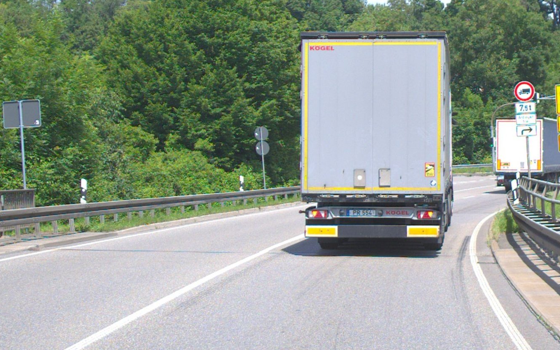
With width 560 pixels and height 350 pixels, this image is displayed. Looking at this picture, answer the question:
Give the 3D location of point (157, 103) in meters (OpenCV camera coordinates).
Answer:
(-5.46, -3.19, 64.98)

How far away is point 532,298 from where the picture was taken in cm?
1724

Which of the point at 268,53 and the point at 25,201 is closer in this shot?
the point at 25,201

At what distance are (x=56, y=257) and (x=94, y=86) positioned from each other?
54.8 ft

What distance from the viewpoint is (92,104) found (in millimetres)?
40164

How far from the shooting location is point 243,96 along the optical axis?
6436cm

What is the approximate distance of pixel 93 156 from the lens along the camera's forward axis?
40629 mm

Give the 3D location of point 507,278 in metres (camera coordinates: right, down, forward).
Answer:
(3.21, 1.44, 20.30)

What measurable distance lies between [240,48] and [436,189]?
4127 cm

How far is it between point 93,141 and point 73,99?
5.59ft

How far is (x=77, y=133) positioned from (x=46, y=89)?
11.0ft

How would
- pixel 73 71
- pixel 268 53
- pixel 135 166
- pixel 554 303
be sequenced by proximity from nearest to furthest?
pixel 554 303, pixel 73 71, pixel 135 166, pixel 268 53

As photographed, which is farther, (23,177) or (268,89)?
(268,89)

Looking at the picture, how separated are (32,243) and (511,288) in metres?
11.9

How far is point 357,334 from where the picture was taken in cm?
1347

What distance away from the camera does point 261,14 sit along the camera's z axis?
225ft

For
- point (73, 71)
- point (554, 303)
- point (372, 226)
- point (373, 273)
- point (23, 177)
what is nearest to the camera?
point (554, 303)

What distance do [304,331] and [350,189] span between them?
11.4 meters

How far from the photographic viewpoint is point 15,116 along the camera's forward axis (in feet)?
120

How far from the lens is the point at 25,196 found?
31743 millimetres

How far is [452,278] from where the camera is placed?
806 inches

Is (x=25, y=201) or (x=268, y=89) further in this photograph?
(x=268, y=89)

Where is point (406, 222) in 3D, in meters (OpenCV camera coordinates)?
(2.29, 0.86, 26.24)
